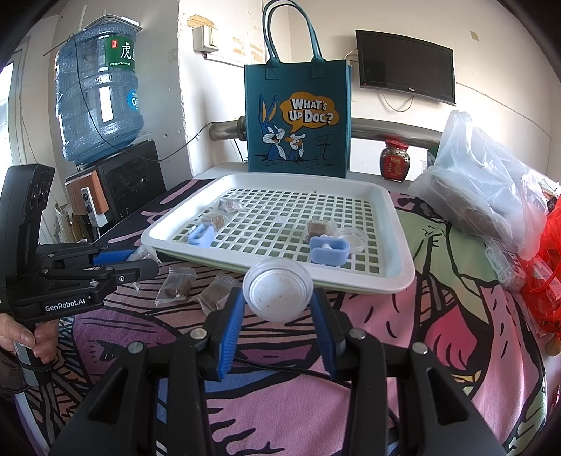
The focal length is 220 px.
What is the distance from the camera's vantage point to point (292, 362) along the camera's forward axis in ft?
0.472

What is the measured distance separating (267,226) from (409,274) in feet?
0.614

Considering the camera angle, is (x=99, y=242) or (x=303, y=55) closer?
(x=99, y=242)

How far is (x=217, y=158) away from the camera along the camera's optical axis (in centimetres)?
68.3

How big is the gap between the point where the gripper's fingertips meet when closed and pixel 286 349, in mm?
59

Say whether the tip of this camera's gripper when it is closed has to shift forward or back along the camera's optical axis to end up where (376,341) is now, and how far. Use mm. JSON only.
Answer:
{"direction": "back", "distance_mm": 59}

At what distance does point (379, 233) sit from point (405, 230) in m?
0.059

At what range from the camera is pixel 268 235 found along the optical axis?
27.2cm

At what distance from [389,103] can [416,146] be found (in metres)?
1.091

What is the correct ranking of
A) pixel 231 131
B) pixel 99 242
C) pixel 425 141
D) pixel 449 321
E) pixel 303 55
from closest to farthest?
1. pixel 449 321
2. pixel 99 242
3. pixel 425 141
4. pixel 231 131
5. pixel 303 55

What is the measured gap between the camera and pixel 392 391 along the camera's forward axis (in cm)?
11.0

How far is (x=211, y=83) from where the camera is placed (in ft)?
1.795

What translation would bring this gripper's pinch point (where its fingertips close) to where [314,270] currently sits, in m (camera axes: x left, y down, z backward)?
(-0.030, -0.008, -0.048)

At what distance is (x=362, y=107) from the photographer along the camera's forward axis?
1267 millimetres

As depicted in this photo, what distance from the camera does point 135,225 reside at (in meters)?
0.338

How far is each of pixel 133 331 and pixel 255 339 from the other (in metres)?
0.124

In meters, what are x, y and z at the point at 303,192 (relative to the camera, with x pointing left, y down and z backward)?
(-0.047, -0.081, -0.383)

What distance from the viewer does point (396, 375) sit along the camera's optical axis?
0.203 ft

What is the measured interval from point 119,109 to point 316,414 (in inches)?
25.47

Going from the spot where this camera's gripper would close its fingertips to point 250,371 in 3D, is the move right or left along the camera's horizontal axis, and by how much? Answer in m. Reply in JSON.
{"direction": "left", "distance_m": 0.022}

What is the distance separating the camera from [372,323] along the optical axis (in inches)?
6.52

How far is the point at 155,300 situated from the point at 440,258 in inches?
13.45

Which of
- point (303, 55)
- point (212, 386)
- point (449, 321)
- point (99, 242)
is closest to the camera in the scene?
point (212, 386)

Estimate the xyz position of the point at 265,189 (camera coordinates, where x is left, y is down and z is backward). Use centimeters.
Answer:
(2.3, -8.9, -40.3)

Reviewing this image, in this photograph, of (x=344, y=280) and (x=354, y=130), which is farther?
(x=354, y=130)

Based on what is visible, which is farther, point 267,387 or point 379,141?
point 379,141

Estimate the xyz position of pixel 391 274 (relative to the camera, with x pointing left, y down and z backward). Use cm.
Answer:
(-11.3, 3.8, -19.2)
